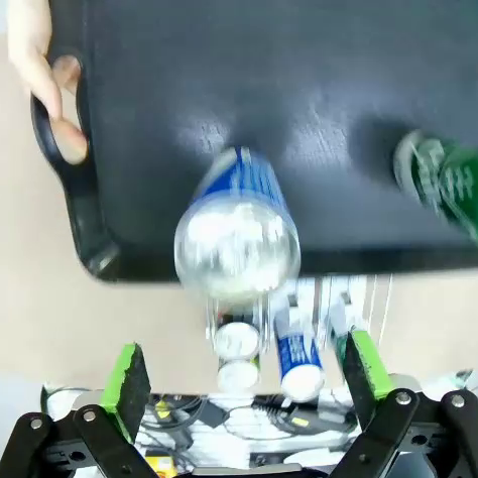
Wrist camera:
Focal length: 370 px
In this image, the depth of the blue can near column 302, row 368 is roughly 0.386 m.
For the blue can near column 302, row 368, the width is 0.047 m.
